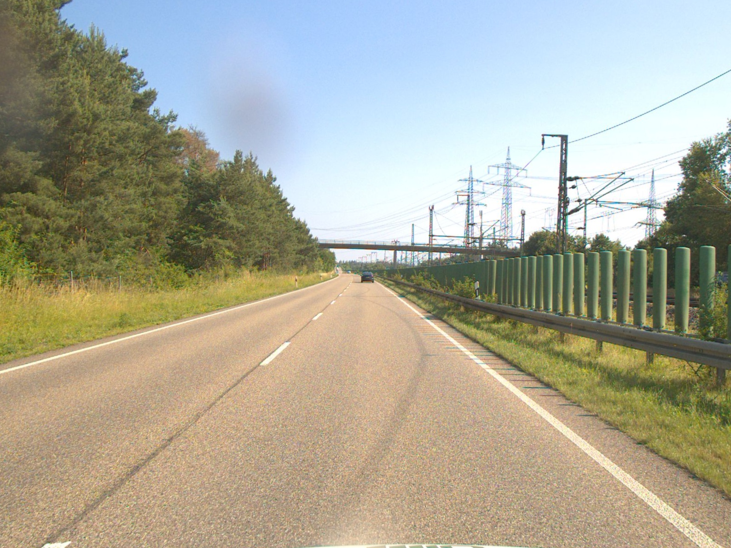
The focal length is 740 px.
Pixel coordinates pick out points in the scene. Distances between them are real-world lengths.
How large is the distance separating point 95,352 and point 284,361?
4.06m

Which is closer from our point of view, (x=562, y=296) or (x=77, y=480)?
(x=77, y=480)

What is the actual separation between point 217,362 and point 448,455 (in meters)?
7.18

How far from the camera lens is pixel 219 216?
59.2 meters

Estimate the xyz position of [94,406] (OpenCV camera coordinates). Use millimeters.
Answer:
(-3084, 1436, 8556)

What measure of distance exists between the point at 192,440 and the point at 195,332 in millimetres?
12335

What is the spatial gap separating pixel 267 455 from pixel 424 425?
1845 mm

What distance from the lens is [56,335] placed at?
17.3 meters

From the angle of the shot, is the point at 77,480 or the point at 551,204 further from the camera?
the point at 551,204

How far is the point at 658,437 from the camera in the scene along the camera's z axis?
6.90 metres

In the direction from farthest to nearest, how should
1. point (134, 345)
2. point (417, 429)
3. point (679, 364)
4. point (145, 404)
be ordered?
point (134, 345), point (679, 364), point (145, 404), point (417, 429)

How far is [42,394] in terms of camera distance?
932 cm

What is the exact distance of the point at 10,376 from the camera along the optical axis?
1103cm

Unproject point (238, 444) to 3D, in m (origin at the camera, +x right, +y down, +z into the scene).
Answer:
(-1.13, 1.44, 6.65)

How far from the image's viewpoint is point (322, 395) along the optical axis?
935cm

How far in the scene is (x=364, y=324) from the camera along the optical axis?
22.1m

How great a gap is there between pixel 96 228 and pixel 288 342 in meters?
19.3

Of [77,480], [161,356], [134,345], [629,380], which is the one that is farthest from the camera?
[134,345]

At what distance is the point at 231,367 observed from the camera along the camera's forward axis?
1187 cm

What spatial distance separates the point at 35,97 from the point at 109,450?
19.9 meters

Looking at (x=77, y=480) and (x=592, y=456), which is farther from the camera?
(x=592, y=456)

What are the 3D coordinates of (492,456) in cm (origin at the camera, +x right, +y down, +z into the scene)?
(108, 147, 629)

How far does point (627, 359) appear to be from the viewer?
508 inches
